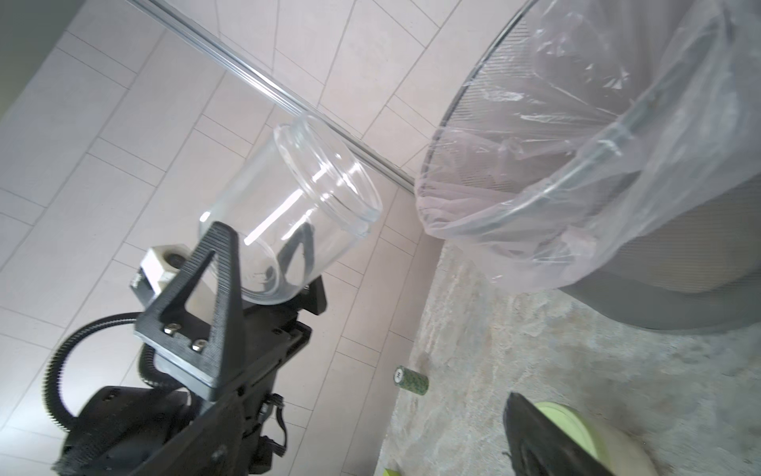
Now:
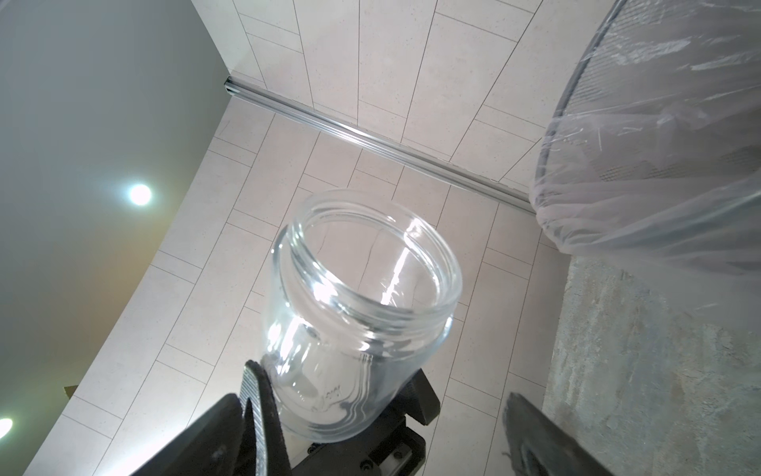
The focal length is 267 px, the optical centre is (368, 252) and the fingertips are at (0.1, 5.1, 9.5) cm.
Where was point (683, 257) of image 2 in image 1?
[487, 244]
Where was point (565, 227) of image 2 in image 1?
[431, 214]
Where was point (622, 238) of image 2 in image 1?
[457, 227]
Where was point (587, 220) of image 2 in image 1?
[445, 212]
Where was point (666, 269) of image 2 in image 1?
[479, 251]
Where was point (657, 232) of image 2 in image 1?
[473, 225]
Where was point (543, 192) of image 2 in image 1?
[424, 185]
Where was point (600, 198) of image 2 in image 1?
[457, 197]
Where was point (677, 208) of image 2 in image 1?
[484, 211]
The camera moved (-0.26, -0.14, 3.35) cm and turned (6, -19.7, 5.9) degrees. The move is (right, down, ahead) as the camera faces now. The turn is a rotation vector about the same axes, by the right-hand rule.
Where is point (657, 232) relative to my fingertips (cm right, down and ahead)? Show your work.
Same point in image 1: (473, 225)
Lens distortion: small
With the camera's turn undone = (473, 225) rotated by (-6, 19.7, -5.9) degrees = (597, 232)
Disparity in x = 597 − 657 = -60 px
Pixels from centre = 597 − 368 = 229 px
Depth = (focal length × move right − pixels from centre × move ahead) ÷ disparity = (267 × (-0.26) − 229 × 3.35) ÷ (-60) = (-69.42 − 767.15) ÷ (-60) = -836.57 ÷ (-60) = 13.9 cm
Right of the camera = (x − centre x) × depth ÷ focal length = (657 − 368) × 13.9 ÷ 267 = 15.0 cm
Down from the camera = (y − centre y) × depth ÷ focal length = (232 − 252) × 13.9 ÷ 267 = -1.0 cm
Offset = (right, down, depth) − fingertips = (15.0, -1.0, 13.9) − (0.1, 5.1, 9.5) = (14.9, -6.1, 4.4) cm
Between the fingers? no
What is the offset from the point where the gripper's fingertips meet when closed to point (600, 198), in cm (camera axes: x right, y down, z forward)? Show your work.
Same point in image 1: (457, 197)
Lens distortion: small
With the camera's turn undone = (457, 197) rotated by (-6, 19.7, -5.9) degrees = (568, 202)
Disparity in x = 568 − 600 = -32 px
Pixels from centre = 568 − 368 = 200 px
Depth = (focal length × move right − pixels from centre × move ahead) ÷ disparity = (267 × (-0.26) − 200 × 3.35) ÷ (-32) = (-69.42 − 670) ÷ (-32) = -739.42 ÷ (-32) = 23.1 cm
Right of the camera ≈ 20.2 cm
Down from the camera ≈ -4.3 cm
Offset = (right, down, depth) − fingertips = (20.2, -4.3, 23.1) − (0.1, 5.1, 9.5) = (20.1, -9.4, 13.6) cm
Between the fingers? no
